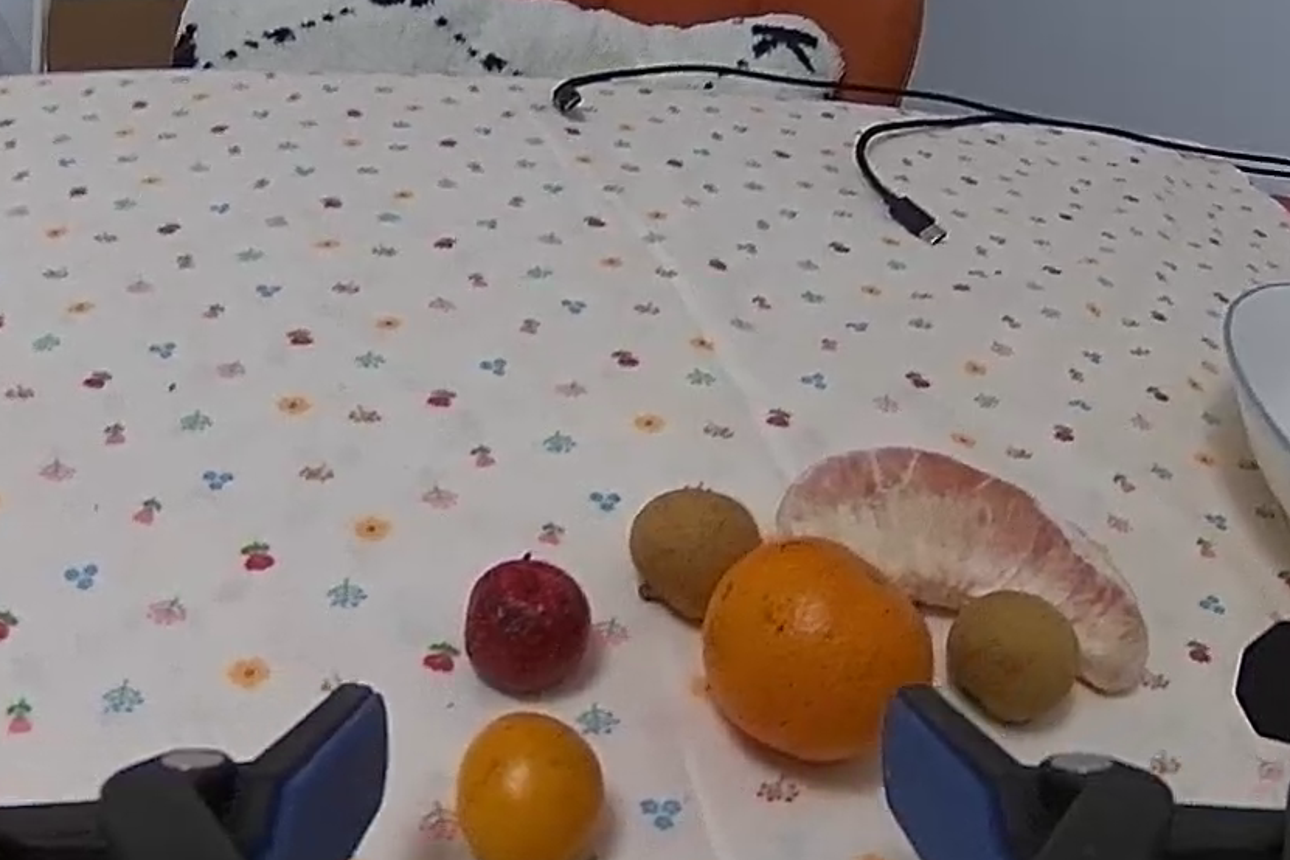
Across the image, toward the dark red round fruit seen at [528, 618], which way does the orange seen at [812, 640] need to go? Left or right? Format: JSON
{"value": "left"}

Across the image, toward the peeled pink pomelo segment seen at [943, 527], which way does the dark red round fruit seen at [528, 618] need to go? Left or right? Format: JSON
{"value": "right"}

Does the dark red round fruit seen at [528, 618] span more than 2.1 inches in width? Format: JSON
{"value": false}

